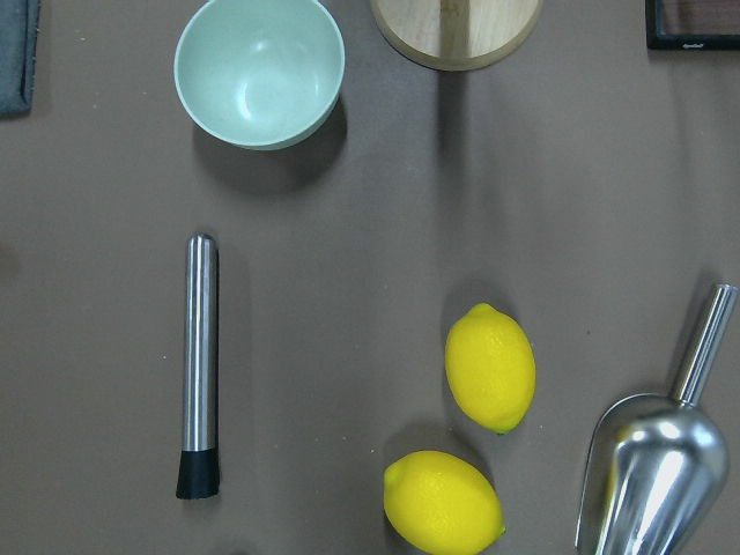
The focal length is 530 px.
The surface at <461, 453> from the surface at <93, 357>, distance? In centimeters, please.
31.4
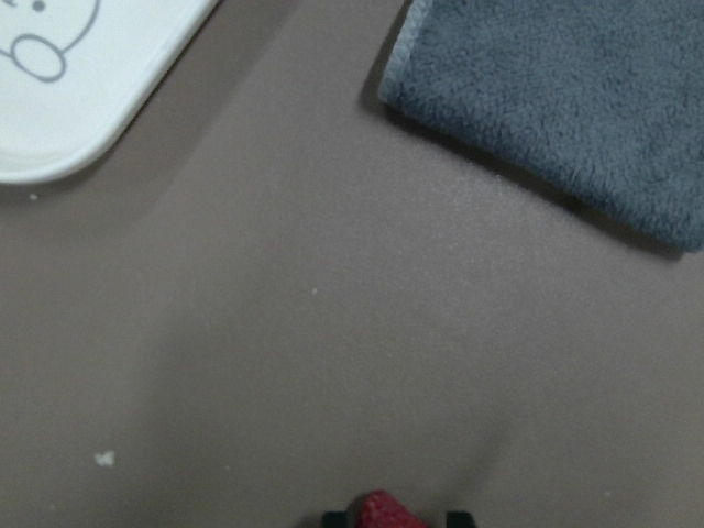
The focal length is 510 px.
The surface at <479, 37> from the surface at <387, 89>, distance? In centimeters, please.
3.5
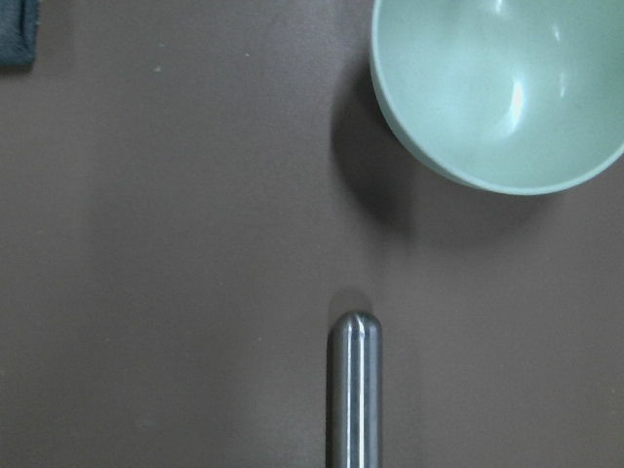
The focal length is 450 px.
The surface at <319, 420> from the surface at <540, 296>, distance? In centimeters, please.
14.0
